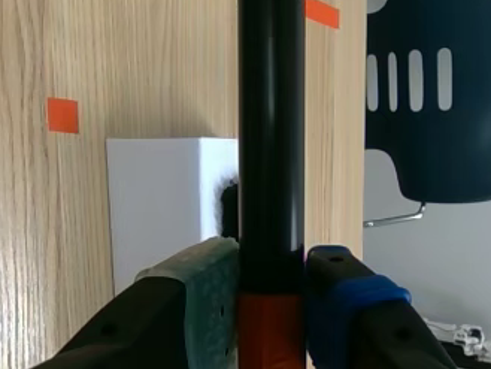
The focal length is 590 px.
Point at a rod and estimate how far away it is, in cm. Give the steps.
Position in the image: (272, 118)
Edges: (239, 252), (303, 252)
Size in pixels = 303 − 239 = 64 px
Physical size ≈ 1.3 cm
Distance = focal length × physical size / size in pixels = 590 × 1.3 / 64 = 12.0 cm
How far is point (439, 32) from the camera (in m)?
1.029
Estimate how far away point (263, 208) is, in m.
0.113
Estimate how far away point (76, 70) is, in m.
0.337
